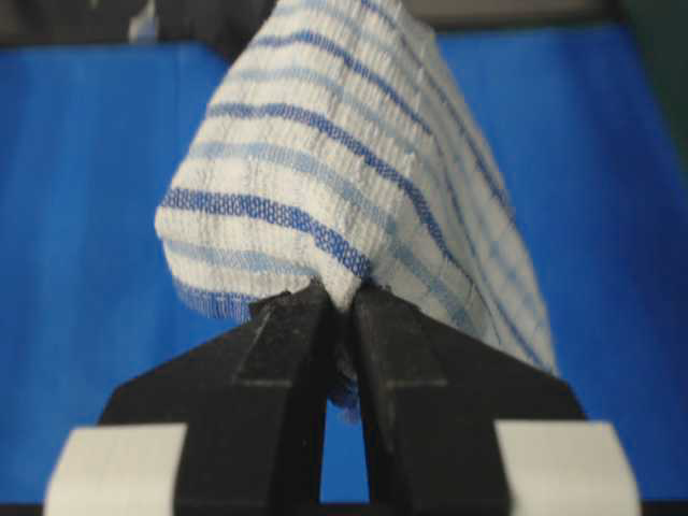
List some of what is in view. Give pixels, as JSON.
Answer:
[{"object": "towel", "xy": [345, 173]}]

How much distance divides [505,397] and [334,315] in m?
0.061

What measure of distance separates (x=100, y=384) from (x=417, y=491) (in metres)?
0.467

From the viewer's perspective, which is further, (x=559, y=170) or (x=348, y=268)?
(x=559, y=170)

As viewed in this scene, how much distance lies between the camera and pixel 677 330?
1.736ft

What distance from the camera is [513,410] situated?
81 millimetres

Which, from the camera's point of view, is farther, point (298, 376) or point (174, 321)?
point (174, 321)

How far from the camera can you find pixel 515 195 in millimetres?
571

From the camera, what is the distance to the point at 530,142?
0.596 m

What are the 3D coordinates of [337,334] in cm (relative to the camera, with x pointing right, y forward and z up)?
(-0.1, 14.5, -1.4)

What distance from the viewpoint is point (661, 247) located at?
0.557 meters

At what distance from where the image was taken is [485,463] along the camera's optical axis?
76 millimetres

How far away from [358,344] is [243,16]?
20.70 inches

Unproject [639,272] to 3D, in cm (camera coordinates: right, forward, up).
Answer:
(23.6, 54.9, -0.3)

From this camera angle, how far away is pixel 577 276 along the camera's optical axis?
1.790 ft

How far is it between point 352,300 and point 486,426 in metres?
0.059

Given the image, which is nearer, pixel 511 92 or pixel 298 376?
pixel 298 376

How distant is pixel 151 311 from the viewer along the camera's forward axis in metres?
0.527
